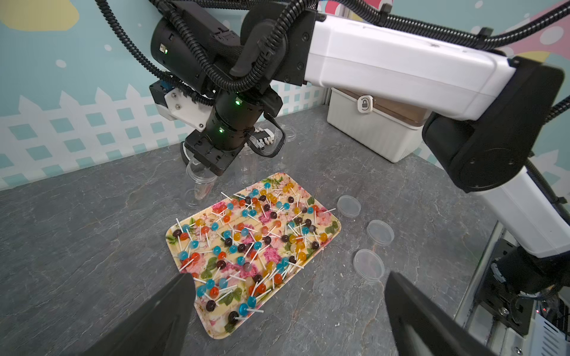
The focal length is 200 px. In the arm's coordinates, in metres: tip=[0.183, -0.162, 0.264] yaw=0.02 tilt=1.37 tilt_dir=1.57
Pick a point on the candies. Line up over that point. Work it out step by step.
Candies: pixel (242, 248)
Going straight down, the gripper lands: below the picture
Gap right in the picture ≈ -0.060 m
Gap up in the picture ≈ 0.161 m
Picture right, in the arm's axes = (cos(yaw), sin(yaw)) = (cos(0.02), sin(0.02)) = (1.000, 0.020)
Picture up, in the arm's axes = (-sin(yaw), cos(yaw)) = (-0.020, 1.000)
Move = gap right · picture right + gap up · picture up = -0.060 · (1.000, 0.020) + 0.161 · (-0.020, 1.000) = (-0.063, 0.160) m
Goal = tip + move = (0.183, -0.162) + (-0.063, 0.160) = (0.120, -0.002) m
Distance to move = √((-0.063)² + 0.160²) = 0.172 m
Lined up before moving (within 0.02 m)? 0.172 ≥ 0.02, so no
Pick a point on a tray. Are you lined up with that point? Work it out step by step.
Tray: pixel (333, 226)
Going straight down, the gripper lands: below the picture
Gap right in the picture ≈ 0.123 m
Gap up in the picture ≈ 0.224 m
Picture right, in the arm's axes = (cos(yaw), sin(yaw)) = (cos(0.02), sin(0.02)) = (1.000, 0.020)
Picture up, in the arm's axes = (-sin(yaw), cos(yaw)) = (-0.020, 1.000)
Move = gap right · picture right + gap up · picture up = 0.123 · (1.000, 0.020) + 0.224 · (-0.020, 1.000) = (0.119, 0.226) m
Goal = tip + move = (0.183, -0.162) + (0.119, 0.226) = (0.302, 0.064) m
Distance to move = √(0.119² + 0.226²) = 0.255 m
Lined up (within 0.02 m)? 0.255 ≥ 0.02, so no
